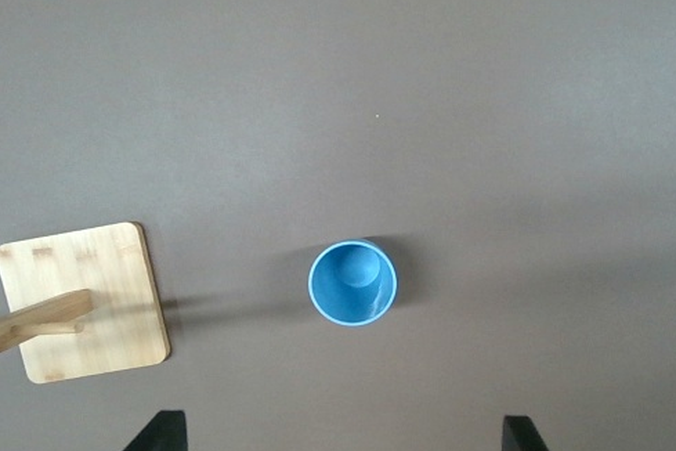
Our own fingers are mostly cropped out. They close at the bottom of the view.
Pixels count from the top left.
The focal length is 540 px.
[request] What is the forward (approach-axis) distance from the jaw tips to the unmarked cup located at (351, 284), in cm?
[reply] 42 centimeters.
